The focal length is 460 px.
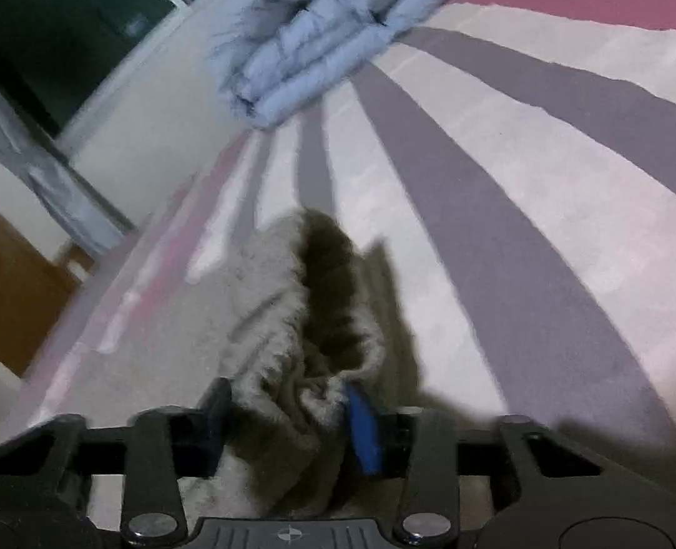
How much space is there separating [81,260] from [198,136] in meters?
0.783

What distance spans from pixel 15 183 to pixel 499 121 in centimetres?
199.5

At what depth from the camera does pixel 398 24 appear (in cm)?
72.1

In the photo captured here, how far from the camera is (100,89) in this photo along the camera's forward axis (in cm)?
155.2

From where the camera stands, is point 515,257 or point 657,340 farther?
point 515,257

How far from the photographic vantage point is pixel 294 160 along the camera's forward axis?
0.621 metres

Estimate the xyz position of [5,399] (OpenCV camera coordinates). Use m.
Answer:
(-1.817, 0.700, 2.017)

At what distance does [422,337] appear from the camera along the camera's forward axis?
0.249 metres

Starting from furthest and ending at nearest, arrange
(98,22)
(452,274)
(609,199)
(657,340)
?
1. (98,22)
2. (452,274)
3. (609,199)
4. (657,340)

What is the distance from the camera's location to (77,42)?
146.9 centimetres

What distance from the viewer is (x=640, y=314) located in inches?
6.59

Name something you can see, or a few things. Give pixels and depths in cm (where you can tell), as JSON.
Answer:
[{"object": "pants", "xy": [309, 340]}, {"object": "bedspread", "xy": [540, 234], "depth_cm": 23.6}]

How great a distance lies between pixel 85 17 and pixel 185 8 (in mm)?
425

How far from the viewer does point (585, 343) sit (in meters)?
0.177

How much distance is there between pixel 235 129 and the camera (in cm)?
168.1

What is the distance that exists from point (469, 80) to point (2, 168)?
1.958 metres

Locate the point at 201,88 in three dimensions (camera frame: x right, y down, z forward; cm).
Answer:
(-50.1, -70.6, 159.4)

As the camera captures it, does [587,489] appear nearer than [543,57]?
Yes
